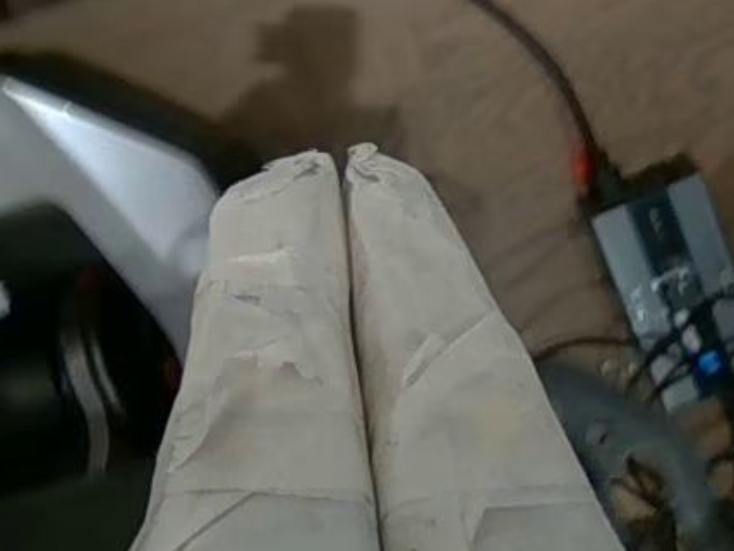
Can you measure the spot at [698, 124] to the spot at [175, 55]?
A: 22 centimetres
B: 45 centimetres
B: 45 centimetres
Does the gap between the lens and the spot at [127, 277] exceed 40 centimetres?
A: No
B: Yes
B: Yes
Let me know the depth of the spot at [623, 304].
A: 66 centimetres
B: 99 centimetres
B: 99 centimetres
